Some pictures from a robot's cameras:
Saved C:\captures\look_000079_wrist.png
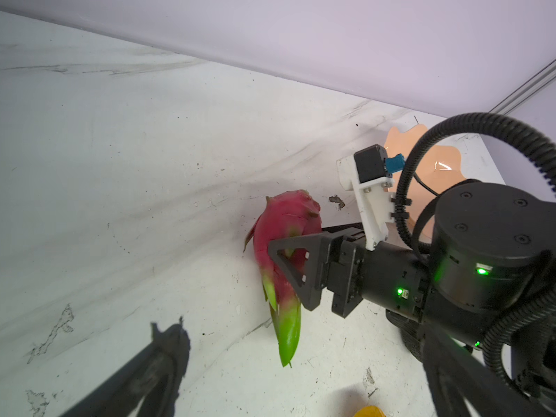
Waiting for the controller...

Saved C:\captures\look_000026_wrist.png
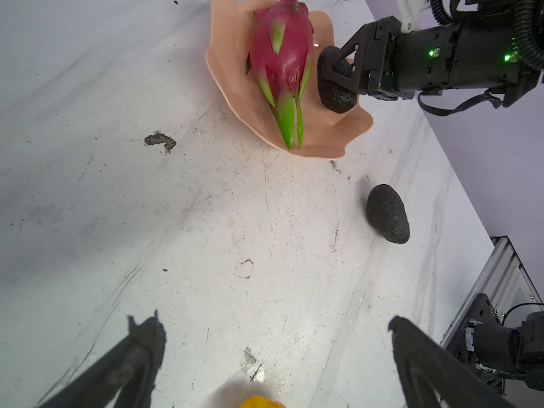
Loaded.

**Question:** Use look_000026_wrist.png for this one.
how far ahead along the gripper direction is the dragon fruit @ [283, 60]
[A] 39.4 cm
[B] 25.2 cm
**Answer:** B

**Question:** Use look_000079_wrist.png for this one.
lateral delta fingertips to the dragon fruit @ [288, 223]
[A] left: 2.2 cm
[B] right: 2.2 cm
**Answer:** A

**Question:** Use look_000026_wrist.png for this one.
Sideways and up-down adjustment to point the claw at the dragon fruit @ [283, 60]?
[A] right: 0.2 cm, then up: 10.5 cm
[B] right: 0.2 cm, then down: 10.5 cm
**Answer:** A

